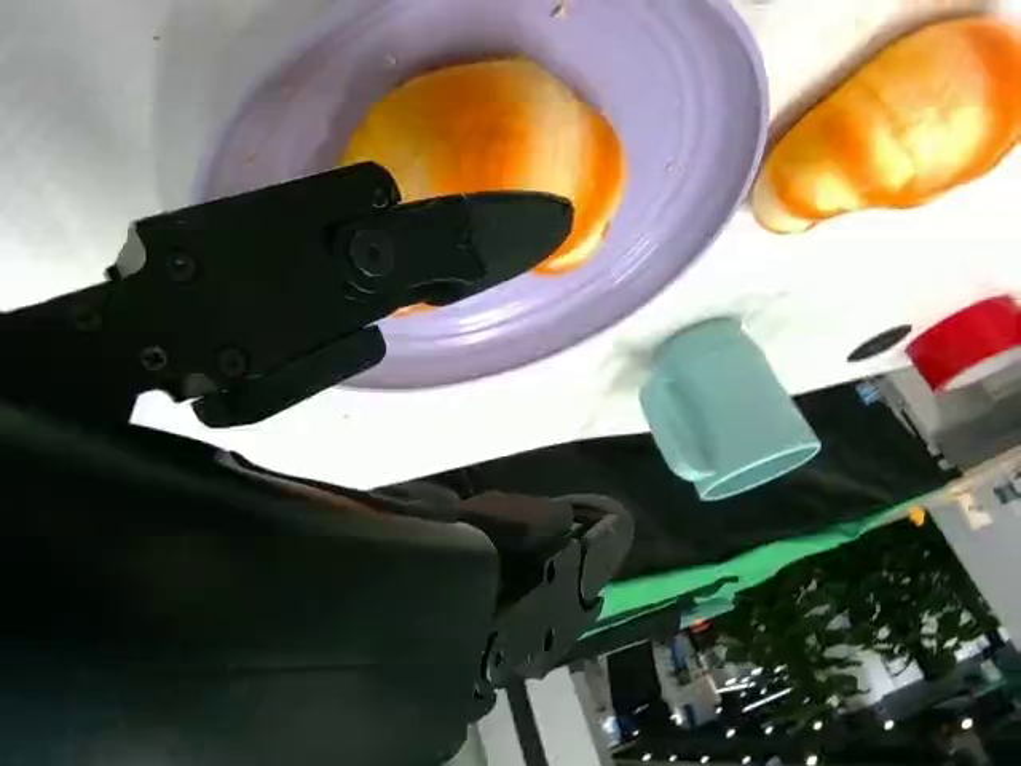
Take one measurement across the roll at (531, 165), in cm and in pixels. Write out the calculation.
Real span ≈ 7.4 cm
Opposite edges: (396, 89), (614, 212)
Apparent span = √((614 - 396)² + (212 - 89)²) = 250 px
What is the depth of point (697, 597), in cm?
121.1
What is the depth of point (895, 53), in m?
0.224
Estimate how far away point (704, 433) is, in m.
0.364
